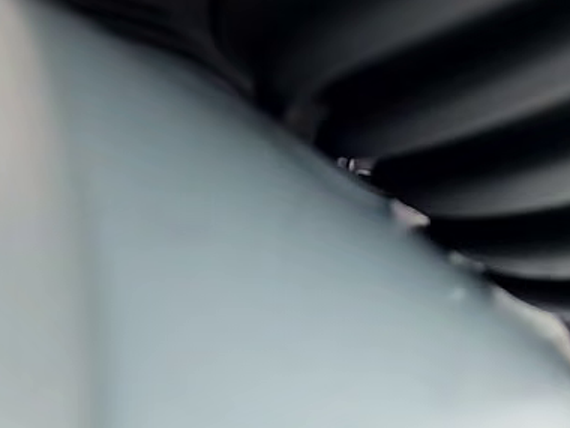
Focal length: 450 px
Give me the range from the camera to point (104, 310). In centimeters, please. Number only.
4.6

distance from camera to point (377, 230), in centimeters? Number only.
6.2

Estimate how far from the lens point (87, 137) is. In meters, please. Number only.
0.054

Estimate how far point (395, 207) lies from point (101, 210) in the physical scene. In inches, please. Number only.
1.6

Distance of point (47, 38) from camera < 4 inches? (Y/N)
Y

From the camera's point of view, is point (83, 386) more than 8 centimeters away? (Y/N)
N

